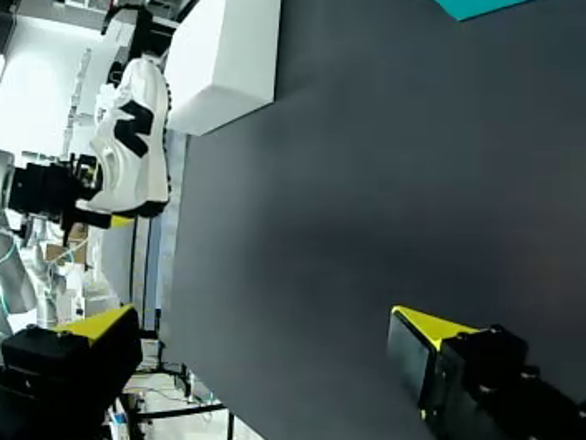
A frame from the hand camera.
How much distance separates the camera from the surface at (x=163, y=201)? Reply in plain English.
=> Measured from the camera, the surface at (x=163, y=201) is 50.0 cm away.
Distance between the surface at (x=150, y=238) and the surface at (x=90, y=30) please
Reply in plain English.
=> The surface at (x=150, y=238) and the surface at (x=90, y=30) are 413.8 cm apart.
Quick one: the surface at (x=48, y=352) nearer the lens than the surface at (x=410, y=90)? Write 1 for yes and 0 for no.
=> 1
